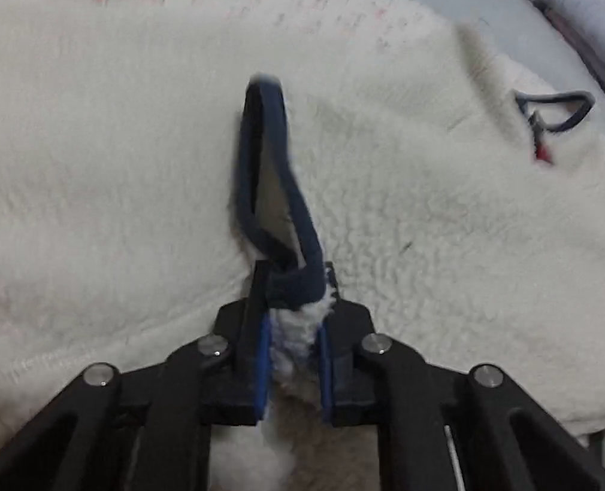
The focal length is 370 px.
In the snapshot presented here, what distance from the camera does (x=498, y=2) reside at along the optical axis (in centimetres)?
59.4

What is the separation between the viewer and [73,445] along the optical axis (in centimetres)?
5.1

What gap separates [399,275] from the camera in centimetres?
13.7

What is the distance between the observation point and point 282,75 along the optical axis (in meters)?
0.184

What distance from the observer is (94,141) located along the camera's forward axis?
0.414 feet

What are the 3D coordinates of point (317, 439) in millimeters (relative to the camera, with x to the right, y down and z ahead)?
(5, 65, 110)

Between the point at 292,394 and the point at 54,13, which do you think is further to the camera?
the point at 54,13

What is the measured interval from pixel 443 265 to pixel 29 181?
0.543 feet

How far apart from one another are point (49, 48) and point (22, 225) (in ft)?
0.365

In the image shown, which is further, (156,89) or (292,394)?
(156,89)

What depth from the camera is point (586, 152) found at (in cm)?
25.5

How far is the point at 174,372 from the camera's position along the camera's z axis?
2.91 inches

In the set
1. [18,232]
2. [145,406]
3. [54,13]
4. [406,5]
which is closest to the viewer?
[145,406]

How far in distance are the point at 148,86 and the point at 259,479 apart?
0.559 feet

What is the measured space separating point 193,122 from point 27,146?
0.075 meters

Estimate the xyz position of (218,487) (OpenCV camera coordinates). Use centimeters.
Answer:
(-2.5, 7.6, 9.4)

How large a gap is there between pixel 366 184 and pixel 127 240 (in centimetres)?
9.7

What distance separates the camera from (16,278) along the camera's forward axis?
0.091 m

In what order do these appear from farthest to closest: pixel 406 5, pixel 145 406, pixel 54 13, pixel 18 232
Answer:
1. pixel 406 5
2. pixel 54 13
3. pixel 18 232
4. pixel 145 406

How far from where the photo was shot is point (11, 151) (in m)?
0.109

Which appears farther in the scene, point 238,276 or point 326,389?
point 238,276

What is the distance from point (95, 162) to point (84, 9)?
0.427 ft

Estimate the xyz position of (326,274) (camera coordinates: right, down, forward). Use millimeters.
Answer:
(7, 9, 113)
